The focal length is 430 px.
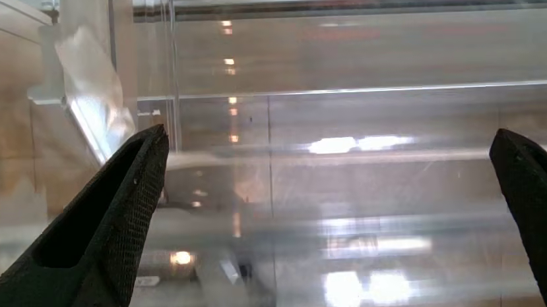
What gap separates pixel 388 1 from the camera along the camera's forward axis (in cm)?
31.0

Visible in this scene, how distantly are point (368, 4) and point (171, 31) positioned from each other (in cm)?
14.7

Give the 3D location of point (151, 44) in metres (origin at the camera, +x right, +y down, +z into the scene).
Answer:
(-0.090, -0.081, 0.322)

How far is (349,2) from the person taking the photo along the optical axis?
312 mm

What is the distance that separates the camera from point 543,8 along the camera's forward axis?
0.298 m

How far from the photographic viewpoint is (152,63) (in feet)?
1.056

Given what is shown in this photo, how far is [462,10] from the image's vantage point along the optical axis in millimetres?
305

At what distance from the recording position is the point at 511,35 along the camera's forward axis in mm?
301

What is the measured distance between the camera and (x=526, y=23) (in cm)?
30.0

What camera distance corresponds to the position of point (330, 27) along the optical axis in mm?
316

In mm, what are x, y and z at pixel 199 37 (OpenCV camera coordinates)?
(-54, -86, 319)

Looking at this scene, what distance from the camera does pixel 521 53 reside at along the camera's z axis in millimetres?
299

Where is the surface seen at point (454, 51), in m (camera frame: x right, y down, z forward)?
(0.133, -0.076, 0.306)
